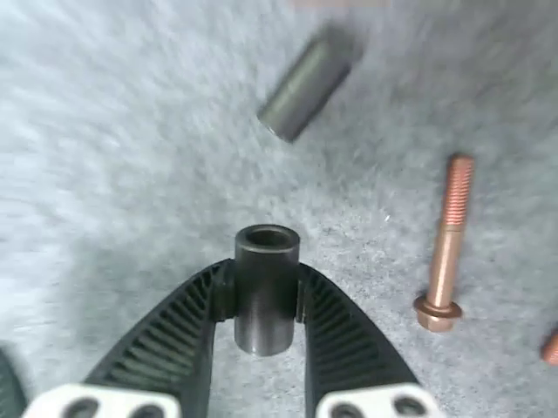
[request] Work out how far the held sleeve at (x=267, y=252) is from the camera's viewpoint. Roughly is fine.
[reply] 4in
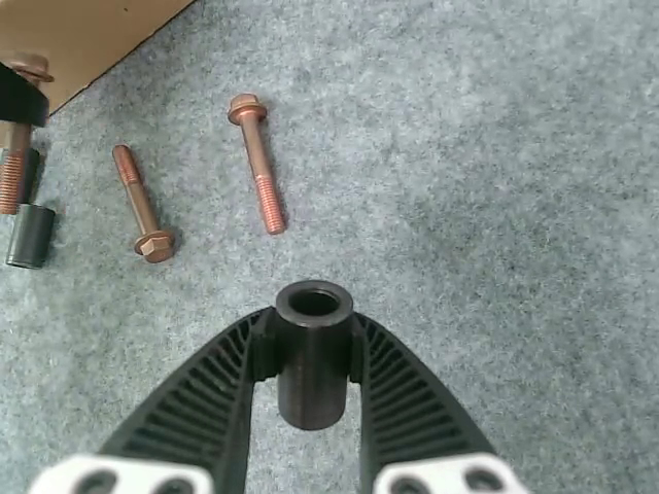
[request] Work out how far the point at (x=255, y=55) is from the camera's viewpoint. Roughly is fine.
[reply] 10in
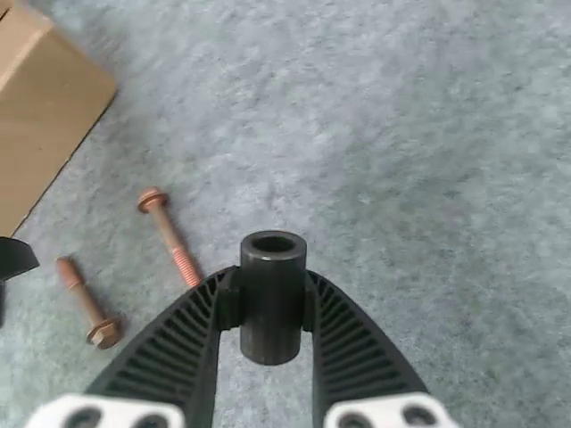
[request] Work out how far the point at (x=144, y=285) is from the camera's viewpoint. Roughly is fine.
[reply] 10in
